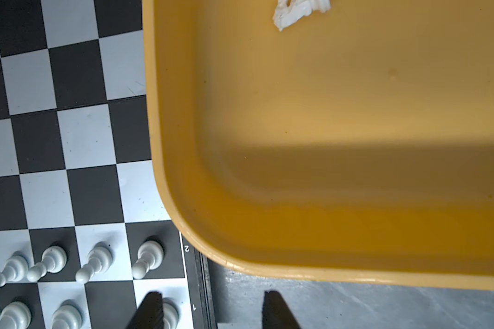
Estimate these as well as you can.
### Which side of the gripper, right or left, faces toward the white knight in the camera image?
Right

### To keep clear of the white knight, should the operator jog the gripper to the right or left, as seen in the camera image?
Left

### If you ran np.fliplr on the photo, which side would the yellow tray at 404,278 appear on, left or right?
Left

